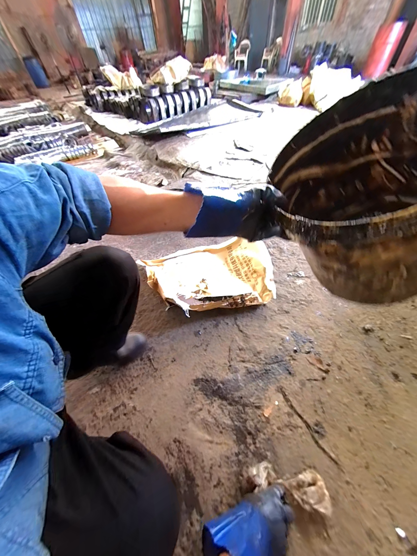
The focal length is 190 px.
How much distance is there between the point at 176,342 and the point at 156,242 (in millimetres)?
691

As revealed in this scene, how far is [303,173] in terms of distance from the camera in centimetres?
46.7

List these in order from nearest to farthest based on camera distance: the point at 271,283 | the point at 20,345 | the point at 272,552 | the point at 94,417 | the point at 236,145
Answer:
the point at 20,345, the point at 272,552, the point at 94,417, the point at 271,283, the point at 236,145

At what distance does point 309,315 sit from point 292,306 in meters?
0.072

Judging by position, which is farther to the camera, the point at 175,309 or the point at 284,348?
the point at 175,309

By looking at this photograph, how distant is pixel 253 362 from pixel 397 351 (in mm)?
529

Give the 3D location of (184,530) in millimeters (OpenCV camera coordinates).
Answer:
(-59, 615, 468)

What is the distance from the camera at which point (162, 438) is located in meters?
0.577

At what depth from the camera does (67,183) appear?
265 millimetres

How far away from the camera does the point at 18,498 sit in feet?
0.730

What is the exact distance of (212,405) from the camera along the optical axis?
0.625 m

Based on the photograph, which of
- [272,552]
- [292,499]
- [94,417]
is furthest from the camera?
[94,417]

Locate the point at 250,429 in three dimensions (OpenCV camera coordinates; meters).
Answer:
(0.127, 0.456, 0.581)

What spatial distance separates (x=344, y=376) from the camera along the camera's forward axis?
659 millimetres

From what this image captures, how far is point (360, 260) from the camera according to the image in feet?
1.029

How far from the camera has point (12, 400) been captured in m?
0.192

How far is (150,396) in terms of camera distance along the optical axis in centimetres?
65.2

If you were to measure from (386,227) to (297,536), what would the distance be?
709 millimetres

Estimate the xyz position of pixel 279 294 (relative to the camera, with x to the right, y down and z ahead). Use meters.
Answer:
(0.322, 0.074, 0.876)

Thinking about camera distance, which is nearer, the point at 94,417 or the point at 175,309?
the point at 94,417

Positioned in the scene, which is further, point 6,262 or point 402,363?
point 402,363

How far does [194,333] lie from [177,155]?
216.5 cm

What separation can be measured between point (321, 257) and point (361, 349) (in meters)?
0.578
